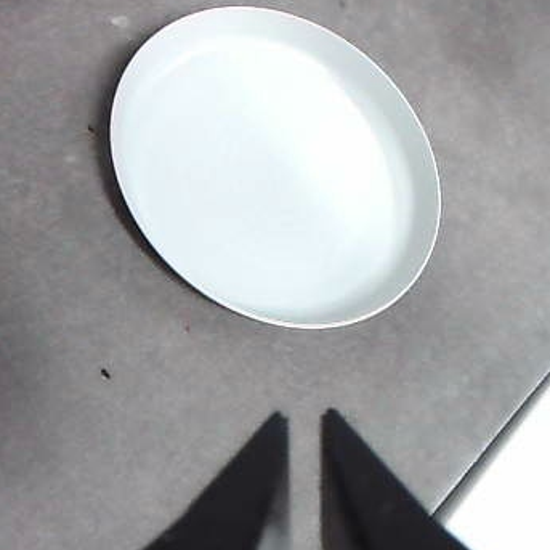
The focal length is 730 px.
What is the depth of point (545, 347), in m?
0.437
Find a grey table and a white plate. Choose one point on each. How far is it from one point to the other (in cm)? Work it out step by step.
Grey table: at (549, 82), depth ≈ 52.8 cm
White plate: at (273, 165), depth ≈ 39.6 cm
Gap across the image ≈ 20.8 cm
Depth gap = 52.8 - 39.6 = 13.2 cm
Distance = √(gap across the image² + depth gap²) = √(20.8² + 13.2²) = 24.6 cm
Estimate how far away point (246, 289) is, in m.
0.363
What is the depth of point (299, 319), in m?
0.365
